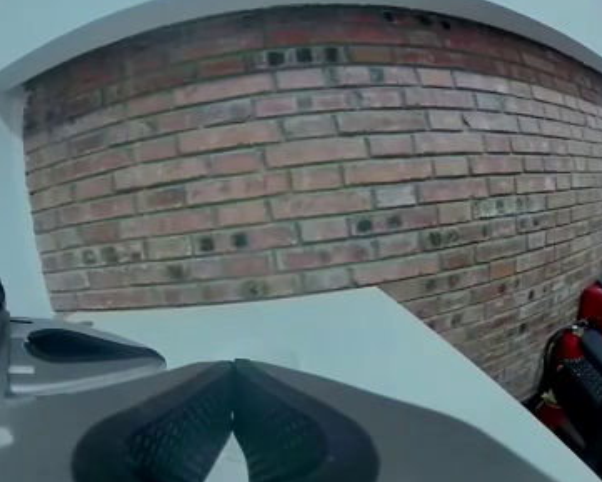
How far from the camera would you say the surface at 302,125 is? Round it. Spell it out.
Twenty-two inches.
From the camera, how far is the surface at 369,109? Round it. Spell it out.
Twenty-two inches.
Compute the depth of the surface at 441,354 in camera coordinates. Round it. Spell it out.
Thirteen inches.
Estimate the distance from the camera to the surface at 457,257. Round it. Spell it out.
Twenty-six inches.
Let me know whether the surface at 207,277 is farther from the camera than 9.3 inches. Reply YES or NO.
YES.
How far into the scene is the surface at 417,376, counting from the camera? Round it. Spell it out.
Twelve inches.
